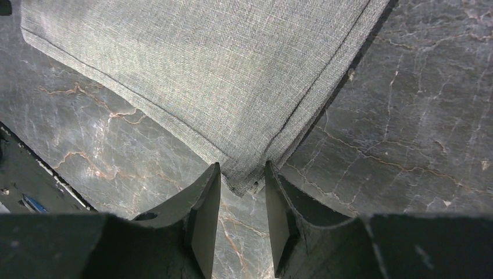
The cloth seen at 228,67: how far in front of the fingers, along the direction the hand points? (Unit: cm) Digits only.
4.8
